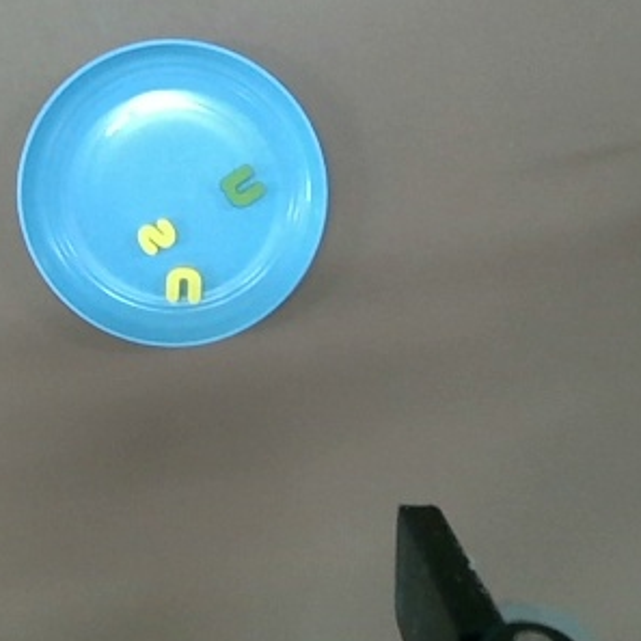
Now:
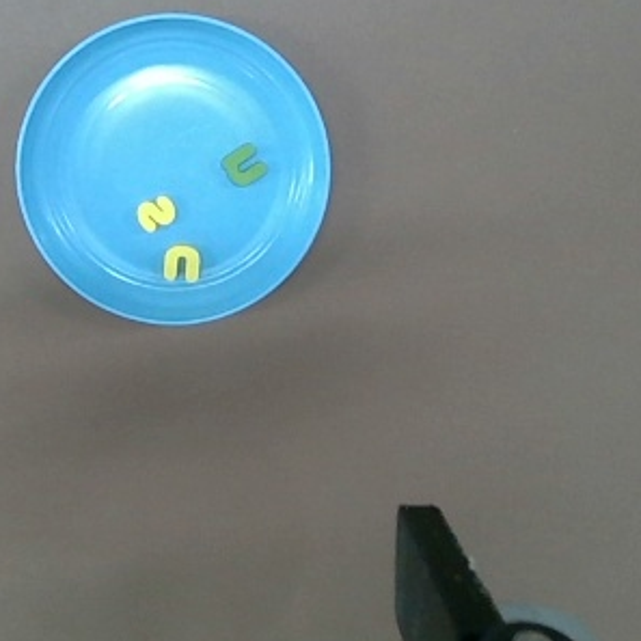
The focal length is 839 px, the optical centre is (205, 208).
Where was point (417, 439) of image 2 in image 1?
[426, 456]
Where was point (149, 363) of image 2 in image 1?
[155, 386]
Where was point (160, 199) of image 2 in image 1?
[160, 222]
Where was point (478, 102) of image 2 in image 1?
[473, 117]
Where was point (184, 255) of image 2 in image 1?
[186, 277]
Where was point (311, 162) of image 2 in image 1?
[309, 182]
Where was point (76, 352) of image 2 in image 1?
[82, 376]
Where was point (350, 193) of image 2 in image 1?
[349, 211]
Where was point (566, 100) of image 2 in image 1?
[562, 112]
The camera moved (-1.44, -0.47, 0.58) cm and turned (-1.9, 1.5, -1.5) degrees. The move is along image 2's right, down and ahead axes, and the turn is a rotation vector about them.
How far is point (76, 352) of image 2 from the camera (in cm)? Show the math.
Same point in image 1: (82, 376)
Lens distortion: small
With the camera's turn undone = (82, 376) rotated by (1.9, -1.5, 1.5) degrees = (56, 344)
Disparity in x = 56 - 76 = -20 px
Pixels from centre = 56 - 205 = -149 px
Depth = (focal length * move right - pixels from centre * move ahead) / disparity = (839 * (-1.44) - (-149) * 0.58) / (-20) = (-1208.16 - (-86.42)) / (-20) = -1121.74 / (-20) = 56.1 cm
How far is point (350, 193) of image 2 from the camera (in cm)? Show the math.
Same point in image 1: (349, 211)
Lens distortion: small
With the camera's turn undone = (349, 211) rotated by (1.9, -1.5, 1.5) degrees = (327, 187)
Disparity in x = 327 - 350 = -23 px
Pixels from centre = 327 - 205 = 122 px
Depth = (focal length * move right - pixels from centre * move ahead) / disparity = (839 * (-1.44) - 122 * 0.58) / (-23) = (-1208.16 - 70.76) / (-23) = -1278.92 / (-23) = 55.6 cm
